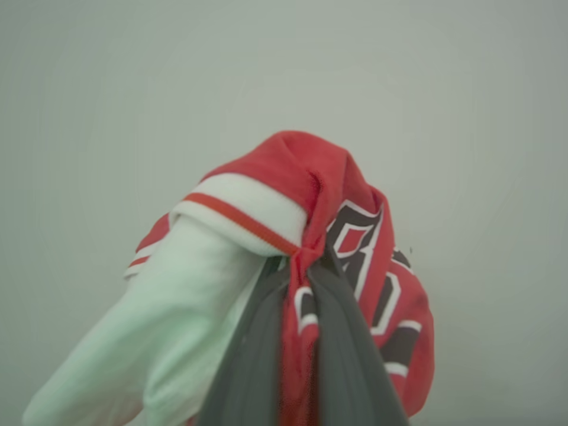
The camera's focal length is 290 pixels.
Estimate the camera's range to pixel <487, 134>. About 30.1 cm.
How much distance separates the camera from pixel <342, 87>? I'd say 31.6 cm.
Is pixel <105, 191> out past 18 cm from the camera? Return a boolean. true
Report the point-to-point distance between pixel <494, 260> and pixel <469, 194>. Somewhere around 8.8 cm.
